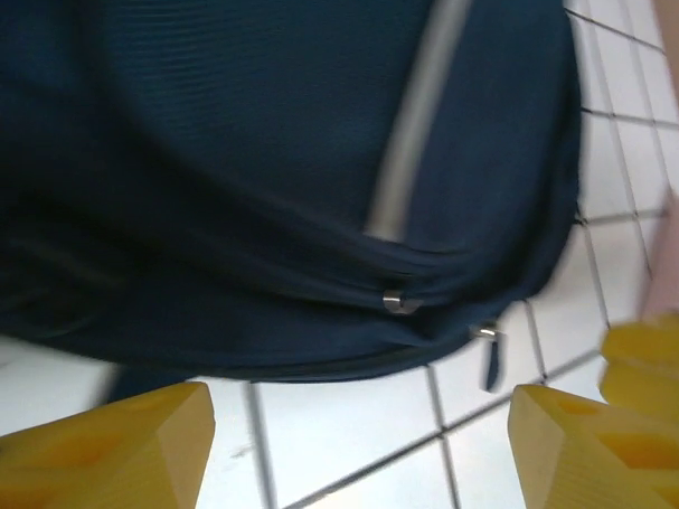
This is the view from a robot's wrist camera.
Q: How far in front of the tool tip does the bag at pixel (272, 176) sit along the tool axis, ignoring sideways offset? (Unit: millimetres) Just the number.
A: 52
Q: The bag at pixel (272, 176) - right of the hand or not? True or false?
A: false
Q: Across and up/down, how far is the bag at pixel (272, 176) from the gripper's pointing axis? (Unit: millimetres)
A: left 25 and up 33
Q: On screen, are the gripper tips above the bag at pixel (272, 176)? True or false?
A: false
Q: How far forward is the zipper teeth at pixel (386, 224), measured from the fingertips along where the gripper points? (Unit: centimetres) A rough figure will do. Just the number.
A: 6
